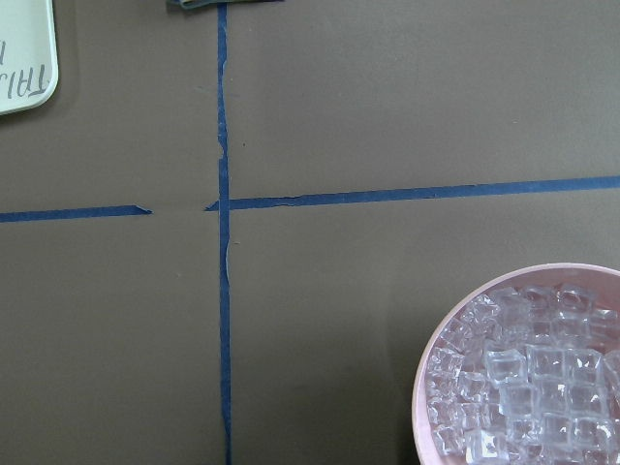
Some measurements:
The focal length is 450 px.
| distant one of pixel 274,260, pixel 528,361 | Pixel 274,260. |
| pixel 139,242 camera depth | 0.44 m. |
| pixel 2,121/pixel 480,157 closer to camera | Pixel 480,157. |
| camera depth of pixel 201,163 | 0.44 m. |
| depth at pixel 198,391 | 0.42 m. |
